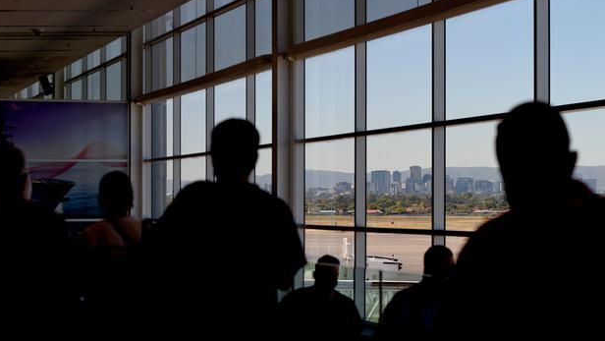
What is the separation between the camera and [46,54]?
20.3 m

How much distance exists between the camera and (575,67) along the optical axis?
32.6 ft

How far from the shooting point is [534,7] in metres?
9.63

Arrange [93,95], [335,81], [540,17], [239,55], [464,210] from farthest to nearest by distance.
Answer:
[93,95] → [239,55] → [335,81] → [464,210] → [540,17]

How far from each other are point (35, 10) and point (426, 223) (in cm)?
876

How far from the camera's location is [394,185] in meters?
13.4

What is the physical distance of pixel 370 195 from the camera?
13.3m

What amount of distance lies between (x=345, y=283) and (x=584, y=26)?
724 cm

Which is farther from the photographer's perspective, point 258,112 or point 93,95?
point 93,95

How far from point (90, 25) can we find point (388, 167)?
791cm

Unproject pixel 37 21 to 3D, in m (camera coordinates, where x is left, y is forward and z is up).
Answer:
(5.65, 15.51, 3.18)

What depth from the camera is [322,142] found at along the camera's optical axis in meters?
13.6

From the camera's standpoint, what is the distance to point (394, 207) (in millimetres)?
12961

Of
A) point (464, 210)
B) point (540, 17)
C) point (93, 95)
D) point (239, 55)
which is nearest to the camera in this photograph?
point (540, 17)

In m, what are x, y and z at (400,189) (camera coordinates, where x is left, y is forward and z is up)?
(-1.77, 13.17, -0.34)

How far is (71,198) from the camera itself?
17418 millimetres

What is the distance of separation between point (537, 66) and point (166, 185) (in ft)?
39.8

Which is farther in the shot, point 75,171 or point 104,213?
point 75,171

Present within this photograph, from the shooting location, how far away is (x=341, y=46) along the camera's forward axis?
40.0ft

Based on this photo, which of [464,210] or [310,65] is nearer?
[464,210]

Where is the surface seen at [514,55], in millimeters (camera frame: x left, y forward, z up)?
(-3340, 11445, 1813)

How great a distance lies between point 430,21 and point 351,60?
10.0 ft

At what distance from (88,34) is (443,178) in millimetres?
10107
